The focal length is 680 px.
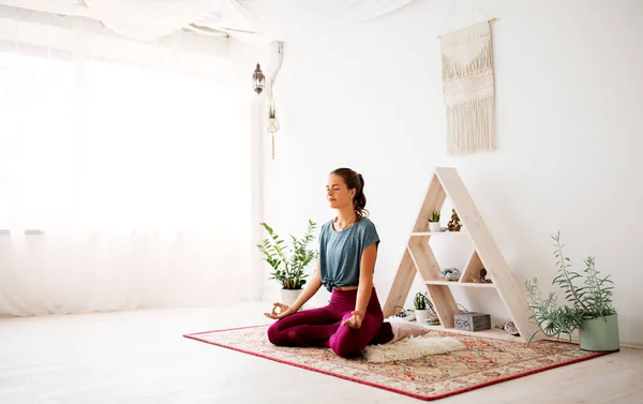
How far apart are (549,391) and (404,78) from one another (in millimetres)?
2783

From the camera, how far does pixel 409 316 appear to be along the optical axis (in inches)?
175

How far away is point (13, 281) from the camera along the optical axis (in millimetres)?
5047

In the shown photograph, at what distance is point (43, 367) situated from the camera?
3105 millimetres

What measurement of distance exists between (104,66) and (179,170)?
3.43ft

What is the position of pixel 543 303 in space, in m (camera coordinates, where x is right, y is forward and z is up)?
(1.27, 3.86, -0.58)

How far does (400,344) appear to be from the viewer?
332 centimetres

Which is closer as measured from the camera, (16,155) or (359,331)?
(359,331)

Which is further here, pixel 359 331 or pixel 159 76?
pixel 159 76

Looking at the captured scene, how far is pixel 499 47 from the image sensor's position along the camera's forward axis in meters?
4.16

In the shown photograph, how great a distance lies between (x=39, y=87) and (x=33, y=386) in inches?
123

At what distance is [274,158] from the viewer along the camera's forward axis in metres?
6.05

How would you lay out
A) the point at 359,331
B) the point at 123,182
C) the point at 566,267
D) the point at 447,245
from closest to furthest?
the point at 359,331 < the point at 566,267 < the point at 447,245 < the point at 123,182

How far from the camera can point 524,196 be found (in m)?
4.00

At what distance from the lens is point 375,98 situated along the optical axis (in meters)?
5.01

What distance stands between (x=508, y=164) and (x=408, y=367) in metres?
1.67

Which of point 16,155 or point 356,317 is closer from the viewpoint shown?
point 356,317

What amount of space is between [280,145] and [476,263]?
2569mm

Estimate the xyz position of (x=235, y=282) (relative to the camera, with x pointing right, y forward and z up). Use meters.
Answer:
(-0.77, 6.06, -0.72)

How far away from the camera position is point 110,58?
555 centimetres

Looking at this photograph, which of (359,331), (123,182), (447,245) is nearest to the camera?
(359,331)

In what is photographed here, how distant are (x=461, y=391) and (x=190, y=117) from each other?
4089 mm

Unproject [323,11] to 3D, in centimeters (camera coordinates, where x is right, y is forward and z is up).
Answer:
(1, 471, 132)
